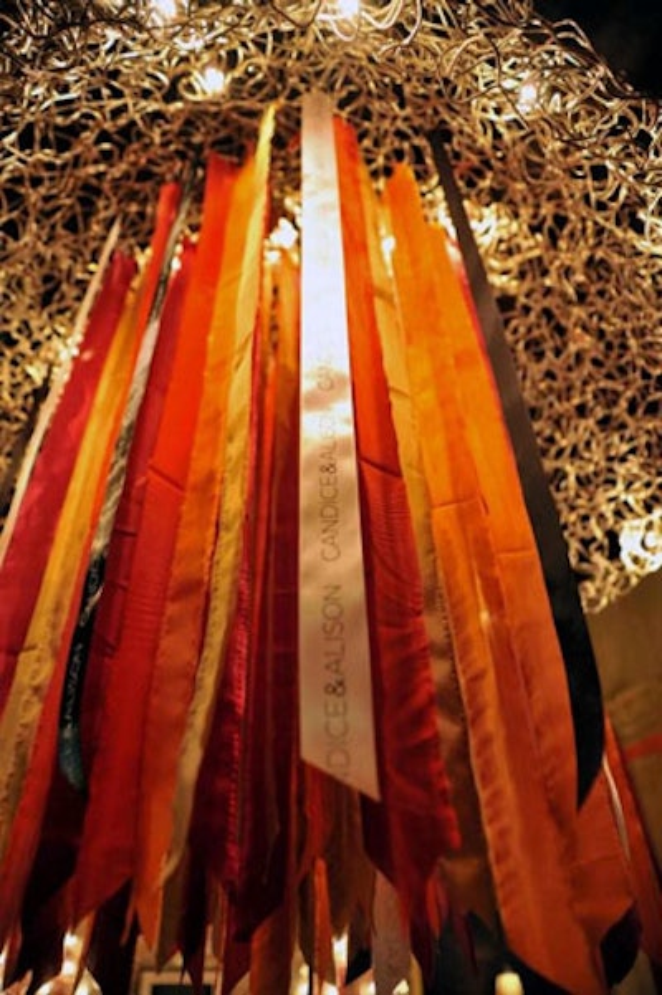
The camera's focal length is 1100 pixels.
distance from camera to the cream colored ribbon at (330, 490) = 31.2 in
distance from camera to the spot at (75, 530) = 38.3 in
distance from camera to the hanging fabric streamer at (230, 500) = 33.5 in
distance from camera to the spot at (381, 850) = 27.6 in
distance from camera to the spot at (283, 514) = 35.6 in
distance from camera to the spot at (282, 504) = 35.9 in
